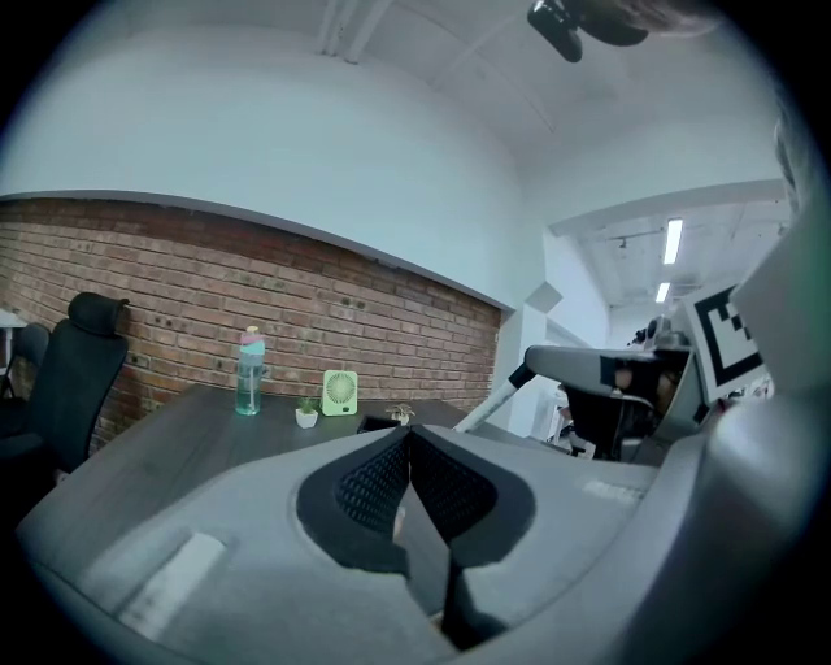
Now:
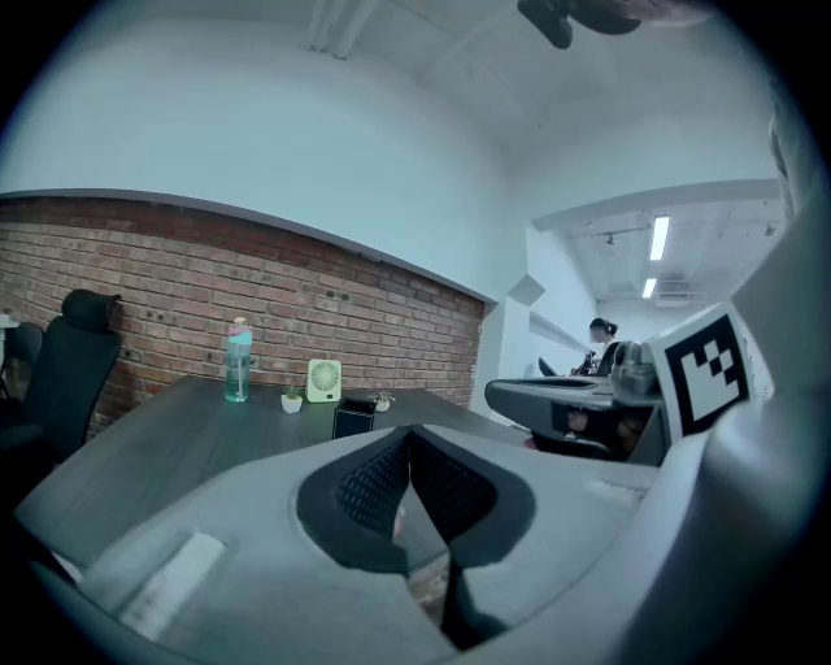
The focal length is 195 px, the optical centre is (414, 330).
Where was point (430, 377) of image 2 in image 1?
[446, 387]
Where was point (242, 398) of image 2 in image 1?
[253, 410]
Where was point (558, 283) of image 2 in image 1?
[574, 289]
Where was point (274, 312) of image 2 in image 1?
[288, 320]
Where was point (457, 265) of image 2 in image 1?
[475, 272]
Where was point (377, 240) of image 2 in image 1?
[394, 246]
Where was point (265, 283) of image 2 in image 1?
[279, 290]
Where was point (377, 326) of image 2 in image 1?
[393, 335]
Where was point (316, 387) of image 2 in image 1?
[331, 400]
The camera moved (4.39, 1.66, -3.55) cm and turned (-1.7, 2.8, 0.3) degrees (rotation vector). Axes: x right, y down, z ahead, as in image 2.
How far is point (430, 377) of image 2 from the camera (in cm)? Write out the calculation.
In image 1: (446, 387)
Lens distortion: small
Without the rotation = (446, 387) rotated by (1.7, -2.8, -0.3) degrees = (436, 380)
Parallax in x = 436 − 430 = 6 px, too small to triangulate
Depth ≈ 123.6 cm
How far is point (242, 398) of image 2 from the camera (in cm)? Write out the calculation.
In image 1: (253, 410)
Lens distortion: too large to triangulate
Depth ≈ 52.0 cm
